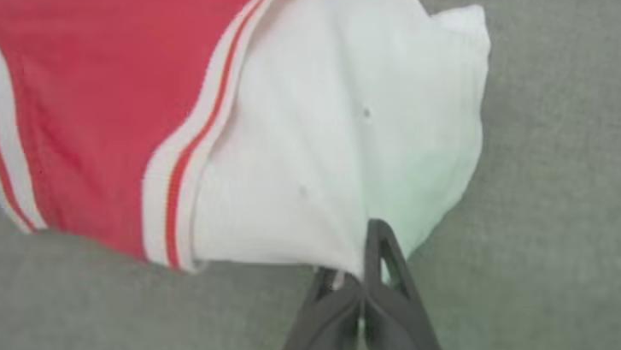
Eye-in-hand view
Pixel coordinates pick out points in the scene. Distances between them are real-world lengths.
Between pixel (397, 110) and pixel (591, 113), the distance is 9.5 centimetres.
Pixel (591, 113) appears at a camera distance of 16.4 centimetres.
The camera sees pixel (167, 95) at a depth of 15.3 centimetres.
